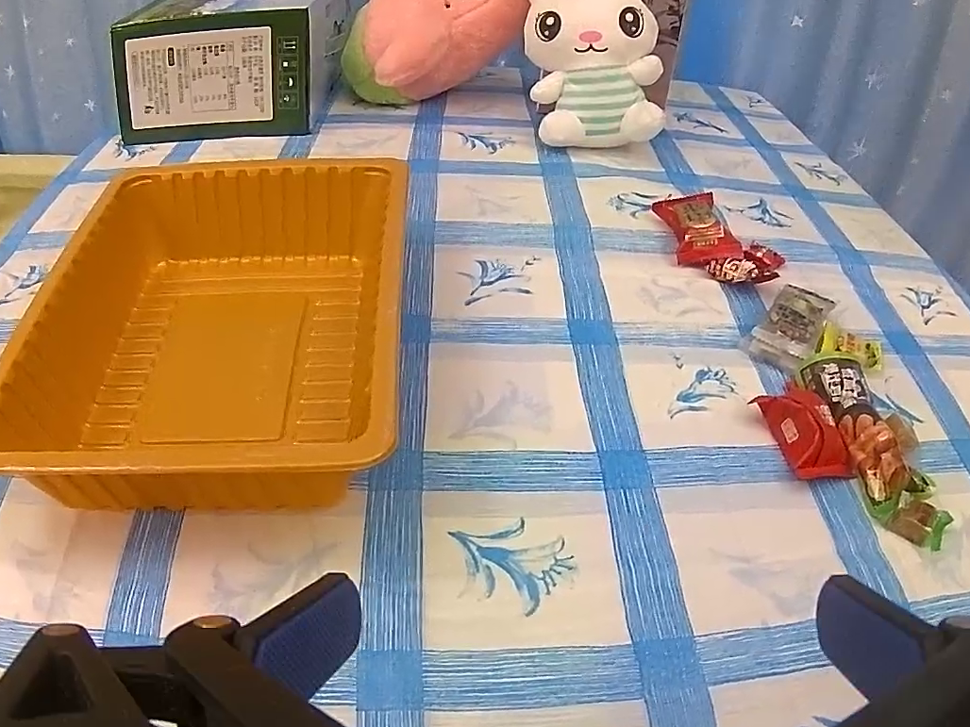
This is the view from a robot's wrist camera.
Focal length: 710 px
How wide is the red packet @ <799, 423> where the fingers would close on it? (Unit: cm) 3.4 centimeters.
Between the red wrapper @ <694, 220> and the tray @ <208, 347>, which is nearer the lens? The tray.
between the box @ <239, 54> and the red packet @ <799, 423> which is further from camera The box.
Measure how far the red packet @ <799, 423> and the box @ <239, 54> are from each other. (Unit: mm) 568 millimeters.
